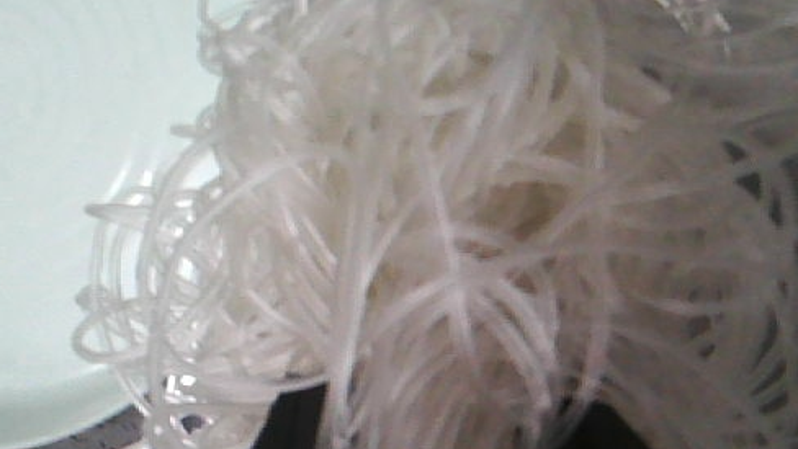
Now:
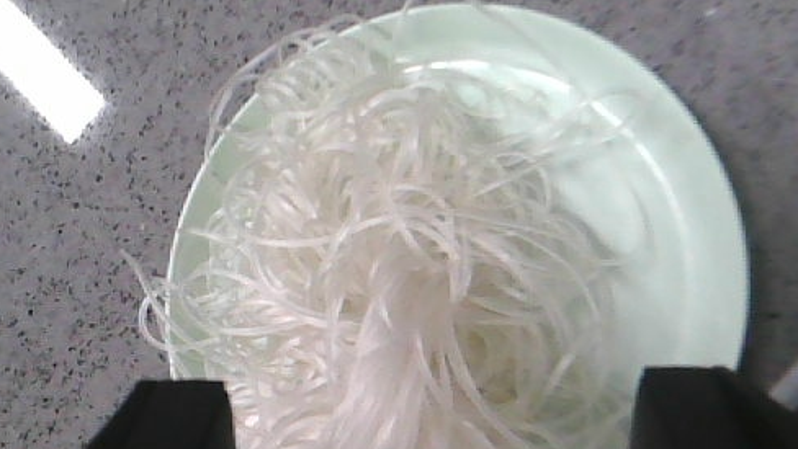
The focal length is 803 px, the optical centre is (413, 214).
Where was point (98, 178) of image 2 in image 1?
out of view
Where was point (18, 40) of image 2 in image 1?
out of view
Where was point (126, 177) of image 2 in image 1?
out of view
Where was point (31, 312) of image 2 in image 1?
out of view
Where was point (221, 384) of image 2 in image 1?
on the gripper
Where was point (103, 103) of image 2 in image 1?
out of view
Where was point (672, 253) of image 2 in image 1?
out of view
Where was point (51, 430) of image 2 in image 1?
out of view
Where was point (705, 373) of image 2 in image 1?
on the gripper
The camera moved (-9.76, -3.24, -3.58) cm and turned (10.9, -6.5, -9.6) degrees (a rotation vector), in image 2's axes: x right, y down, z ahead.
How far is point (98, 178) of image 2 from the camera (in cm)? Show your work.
Match in image 1: out of view, so can't triangulate
Estimated depth ≈ 31.5 cm
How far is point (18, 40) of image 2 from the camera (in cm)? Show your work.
Match in image 1: out of view, so can't triangulate
Estimated depth ≈ 33.7 cm
